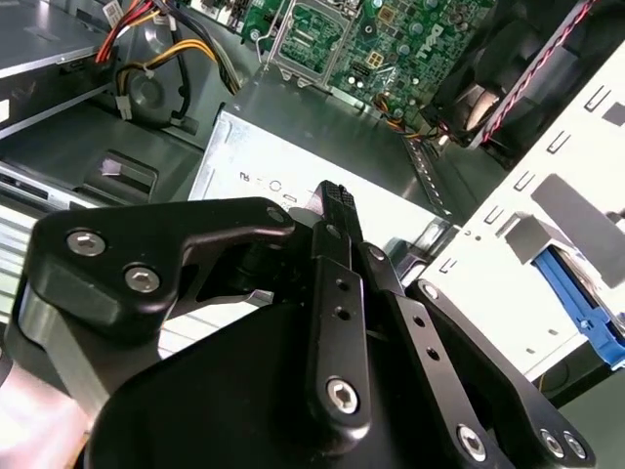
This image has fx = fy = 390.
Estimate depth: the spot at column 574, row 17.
Around 157 mm.
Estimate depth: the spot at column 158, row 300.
Around 69 mm.
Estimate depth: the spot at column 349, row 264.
Around 110 mm.
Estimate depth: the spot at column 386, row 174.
Around 232 mm.
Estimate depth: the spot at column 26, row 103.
Around 227 mm.
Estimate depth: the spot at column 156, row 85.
Around 331 mm.
